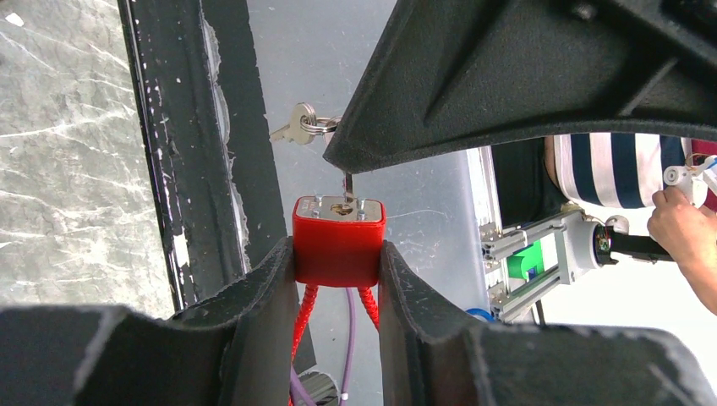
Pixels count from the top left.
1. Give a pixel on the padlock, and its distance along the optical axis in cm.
column 338, row 245, 13.1 centimetres
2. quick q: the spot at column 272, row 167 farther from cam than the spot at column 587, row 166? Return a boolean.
False
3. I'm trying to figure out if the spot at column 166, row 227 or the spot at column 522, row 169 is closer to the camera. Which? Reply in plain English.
Of the spot at column 522, row 169 and the spot at column 166, row 227, the one nearer the lens is the spot at column 166, row 227.
